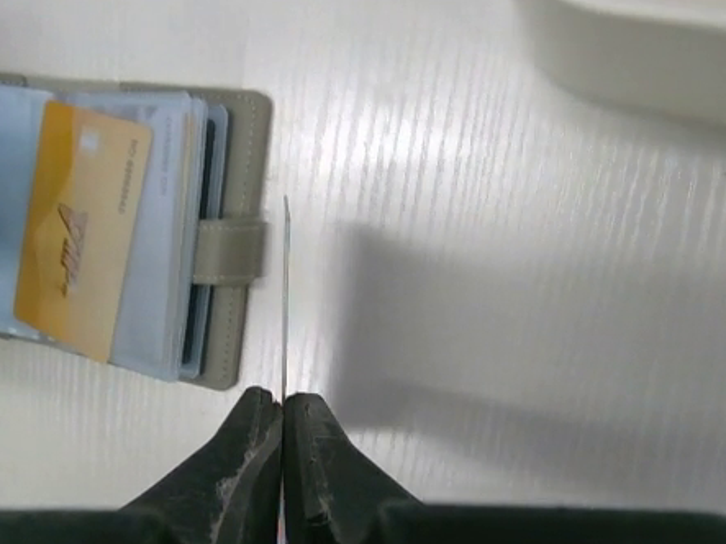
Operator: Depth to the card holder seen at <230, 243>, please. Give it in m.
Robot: 0.217
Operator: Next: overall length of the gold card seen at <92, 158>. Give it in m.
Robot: 0.084
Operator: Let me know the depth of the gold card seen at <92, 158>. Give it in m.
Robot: 0.229
